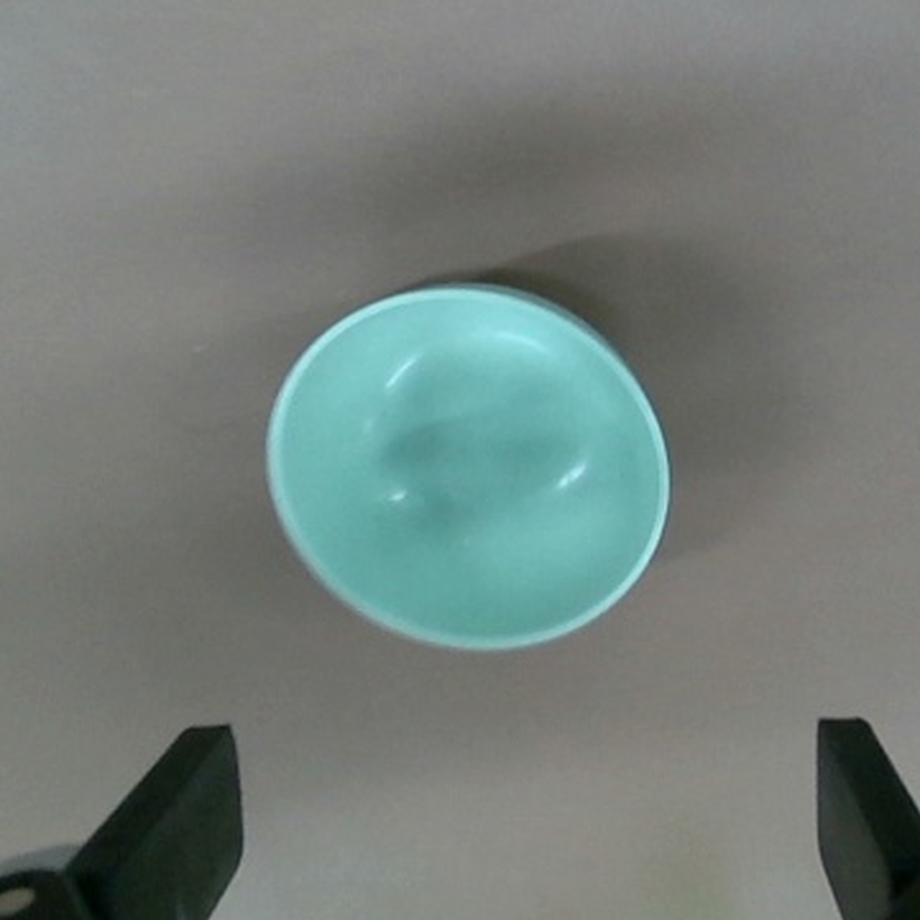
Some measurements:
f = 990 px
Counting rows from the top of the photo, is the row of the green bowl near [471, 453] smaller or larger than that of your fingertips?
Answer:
smaller
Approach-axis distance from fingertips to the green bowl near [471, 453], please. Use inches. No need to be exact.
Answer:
9 in
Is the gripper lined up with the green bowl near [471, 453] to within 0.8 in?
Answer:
no
